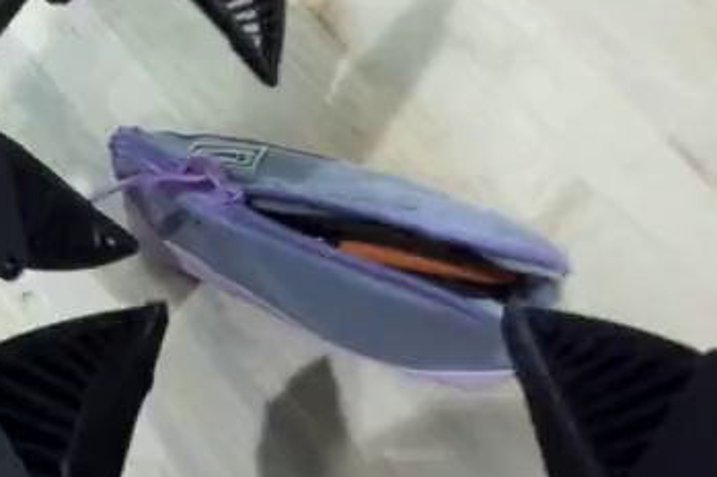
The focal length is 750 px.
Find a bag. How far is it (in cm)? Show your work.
Pixel: (374, 262)
Opposite edges: (296, 321), (354, 165)
Size in the image = sqrt((354 - 296)^2 + (321 - 165)^2) = 166 px
Physical size: about 7.7 cm
Depth = focal length * physical size / size in the image = 750 * 7.7 / 166 = 34.8 cm
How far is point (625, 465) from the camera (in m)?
0.12
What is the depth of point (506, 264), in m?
0.34
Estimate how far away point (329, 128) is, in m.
0.41
